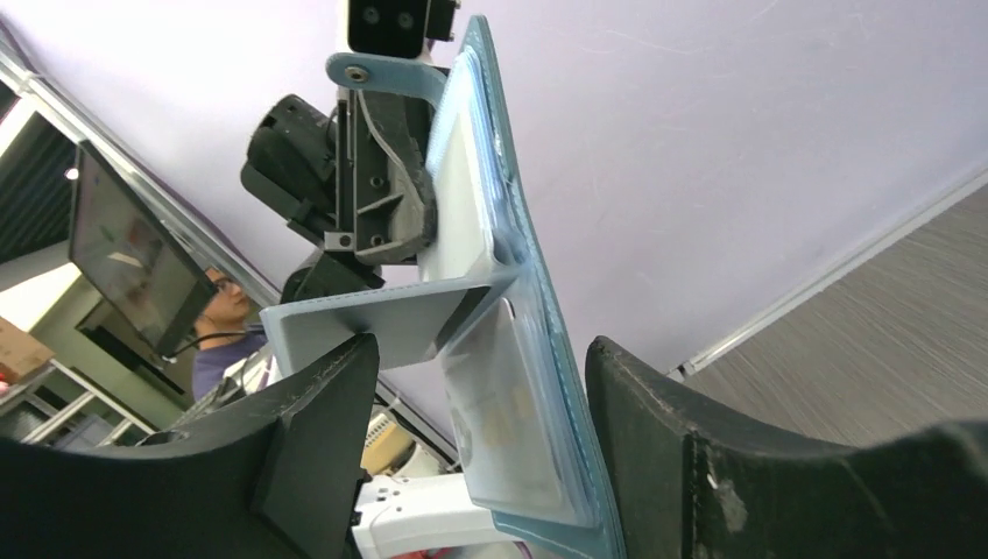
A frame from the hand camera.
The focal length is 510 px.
Does the holder located at [557, 349] lie left or right of the jaws? -> right
Give me the range from the camera to the holder located at [557, 349]. -> around 11.7 cm
teleop check: sideways distance from claw to the whitish credit card located at [514, 402]? -> right 1.0 cm
